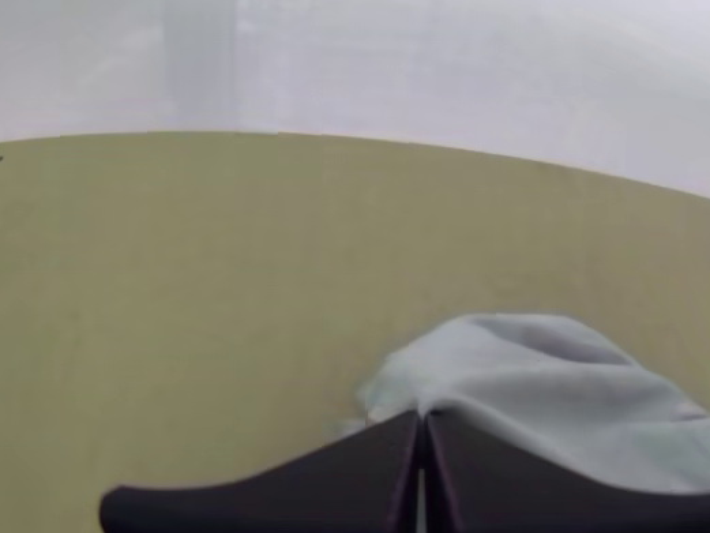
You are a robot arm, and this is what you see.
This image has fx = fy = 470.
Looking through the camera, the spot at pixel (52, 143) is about 40 cm away.
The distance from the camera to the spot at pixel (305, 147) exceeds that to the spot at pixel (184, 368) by 13 cm.
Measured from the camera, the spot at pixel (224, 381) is 29 cm away.
